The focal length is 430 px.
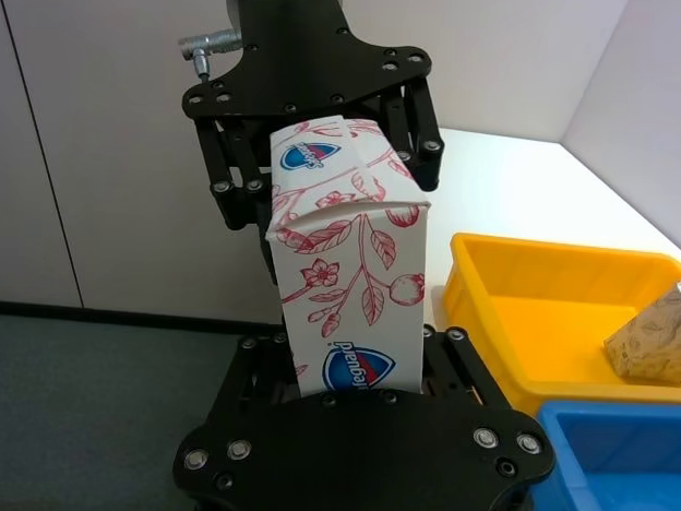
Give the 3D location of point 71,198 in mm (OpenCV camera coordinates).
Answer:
(-592, -126, 934)

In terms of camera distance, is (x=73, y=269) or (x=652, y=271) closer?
(x=652, y=271)

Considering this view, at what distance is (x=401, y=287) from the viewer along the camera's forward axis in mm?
115

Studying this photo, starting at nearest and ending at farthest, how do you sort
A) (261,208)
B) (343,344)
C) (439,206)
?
(343,344) → (261,208) → (439,206)

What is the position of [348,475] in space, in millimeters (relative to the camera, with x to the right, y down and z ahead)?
(2, 50, 98)

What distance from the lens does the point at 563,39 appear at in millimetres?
757

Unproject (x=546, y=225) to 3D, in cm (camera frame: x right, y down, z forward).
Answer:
(28.6, -4.2, 59.3)

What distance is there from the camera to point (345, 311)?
0.381 ft

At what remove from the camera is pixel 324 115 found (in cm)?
14.5

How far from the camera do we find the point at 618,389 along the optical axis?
0.892 ft

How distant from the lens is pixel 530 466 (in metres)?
0.102

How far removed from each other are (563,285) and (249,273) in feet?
2.600

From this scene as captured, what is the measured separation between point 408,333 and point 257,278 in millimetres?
994

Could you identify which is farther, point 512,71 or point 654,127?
point 512,71

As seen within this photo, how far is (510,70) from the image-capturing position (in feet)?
2.590

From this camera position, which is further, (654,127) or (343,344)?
(654,127)

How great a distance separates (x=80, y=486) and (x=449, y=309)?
871 mm

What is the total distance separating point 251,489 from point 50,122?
96.5 cm

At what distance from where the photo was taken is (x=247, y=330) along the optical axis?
1195 mm

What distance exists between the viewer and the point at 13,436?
92.6 centimetres

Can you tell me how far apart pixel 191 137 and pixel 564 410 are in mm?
806

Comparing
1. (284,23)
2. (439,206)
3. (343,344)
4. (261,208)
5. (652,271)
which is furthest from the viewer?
(439,206)
